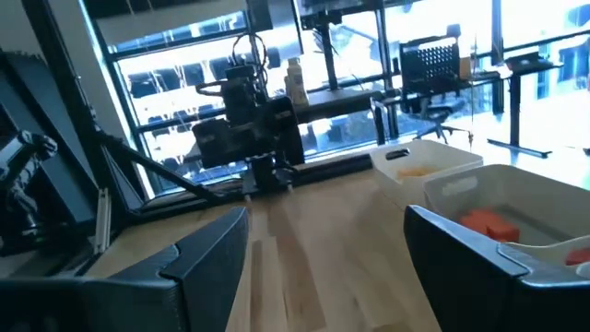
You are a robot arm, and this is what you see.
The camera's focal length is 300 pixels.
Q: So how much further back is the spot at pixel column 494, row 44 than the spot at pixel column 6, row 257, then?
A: approx. 2.74 meters
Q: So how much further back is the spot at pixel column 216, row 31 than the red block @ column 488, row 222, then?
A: approx. 2.89 meters
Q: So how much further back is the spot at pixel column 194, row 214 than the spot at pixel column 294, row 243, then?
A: approx. 0.21 meters
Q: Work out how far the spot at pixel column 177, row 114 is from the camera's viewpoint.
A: approx. 3.46 meters
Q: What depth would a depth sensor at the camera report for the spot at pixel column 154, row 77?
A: approx. 3.35 meters
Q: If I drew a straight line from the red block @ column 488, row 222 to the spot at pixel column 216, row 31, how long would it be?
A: approx. 3.49 meters
